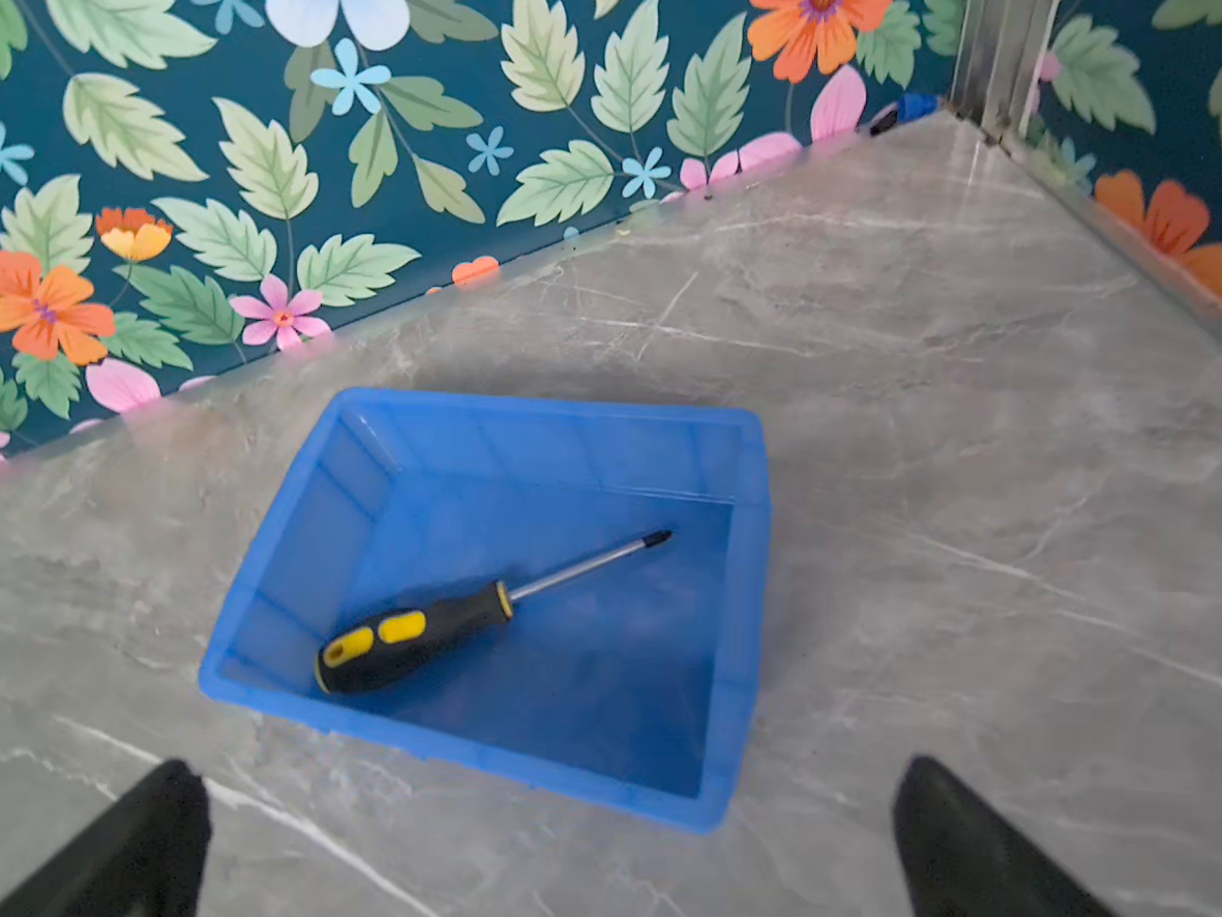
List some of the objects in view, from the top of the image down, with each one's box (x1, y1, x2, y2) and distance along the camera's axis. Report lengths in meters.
blue plastic object: [200, 390, 771, 831], 0.266 m
black yellow screwdriver: [316, 530, 673, 693], 0.278 m

